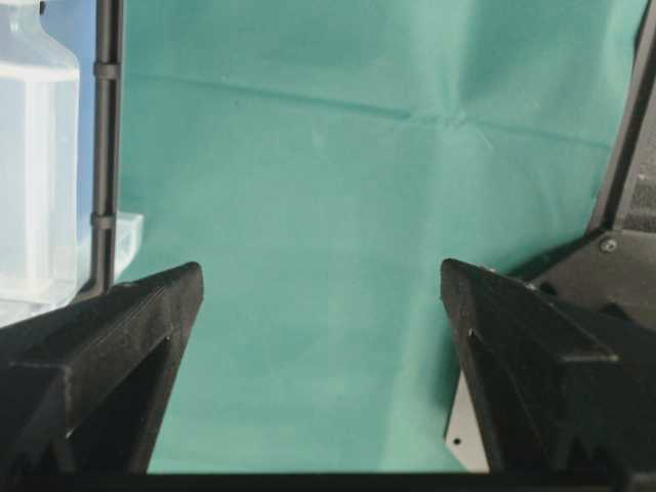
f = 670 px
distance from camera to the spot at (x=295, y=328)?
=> 0.399 m
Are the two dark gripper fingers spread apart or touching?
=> Spread apart
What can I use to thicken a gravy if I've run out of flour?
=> Cornstarch mixed with cold water
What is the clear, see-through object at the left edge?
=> A clear bottle or container
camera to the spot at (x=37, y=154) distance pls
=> 0.184 m
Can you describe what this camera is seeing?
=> Two dark gripper fingers reach in from the lower corners over a creased green sheet. A clear container stands beside a thin black bar on the left, and dark framework with a visible screw is on the right. The middle of the sheet is empty.
